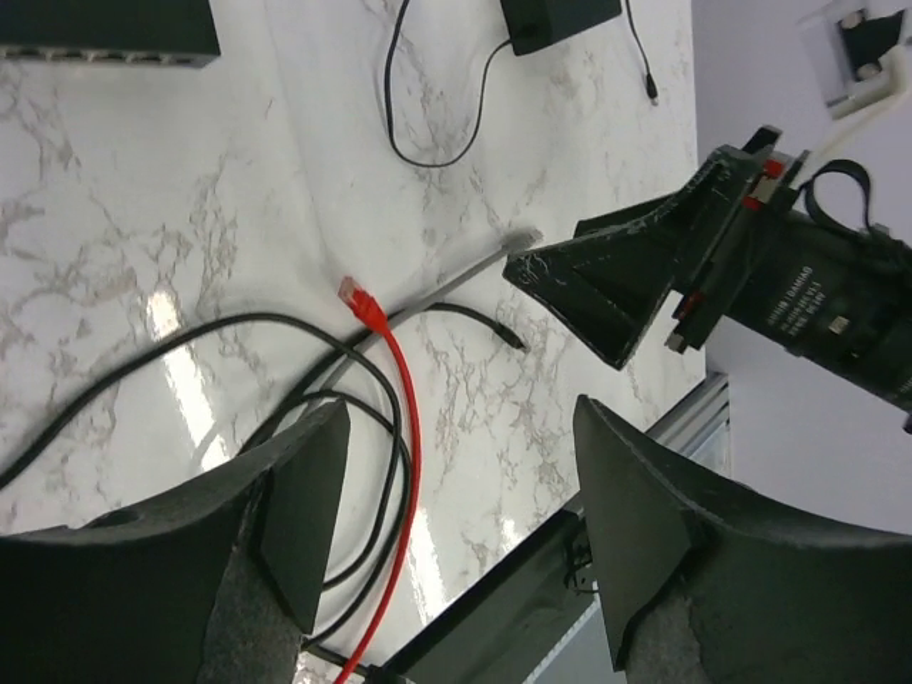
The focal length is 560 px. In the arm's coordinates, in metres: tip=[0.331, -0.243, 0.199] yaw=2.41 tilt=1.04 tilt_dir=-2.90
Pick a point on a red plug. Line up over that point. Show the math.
Red plug: at (362, 305)
Going straight down, the gripper lands at: (204, 359)
Gap right in the picture ~ 0.077 m
Gap up in the picture ~ 0.026 m
Picture right, in the arm's axes = (cos(yaw), sin(yaw)) = (cos(2.41), sin(2.41)) = (-0.744, 0.668)
Picture up, in the arm's axes = (-sin(yaw), cos(yaw)) = (-0.668, -0.744)
Move = gap right * picture right + gap up * picture up = 0.077 * (-0.744, 0.668) + 0.026 * (-0.668, -0.744) = (-0.075, 0.032) m
Goal = tip + move = (0.331, -0.243) + (-0.075, 0.032) = (0.256, -0.211) m
Length of the move = sqrt((-0.075)**2 + 0.032**2) = 0.082 m
Already lined up (within 0.02 m)? 0.082 >= 0.02, so no
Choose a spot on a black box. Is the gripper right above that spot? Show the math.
Black box: at (131, 32)
Going straight down, the gripper lands at: (204, 359)
Gap right in the picture ~ -0.036 m
Gap up in the picture ~ 0.140 m
Picture right, in the arm's axes = (cos(yaw), sin(yaw)) = (cos(2.41), sin(2.41)) = (-0.744, 0.668)
Picture up, in the arm's axes = (-sin(yaw), cos(yaw)) = (-0.668, -0.744)
Move = gap right * picture right + gap up * picture up = -0.036 * (-0.744, 0.668) + 0.140 * (-0.668, -0.744) = (-0.067, -0.128) m
Goal = tip + move = (0.331, -0.243) + (-0.067, -0.128) = (0.264, -0.371) m
Length of the move = sqrt((-0.067)**2 + (-0.128)**2) = 0.144 m
Lined up (within 0.02 m)? 0.144 >= 0.02, so no
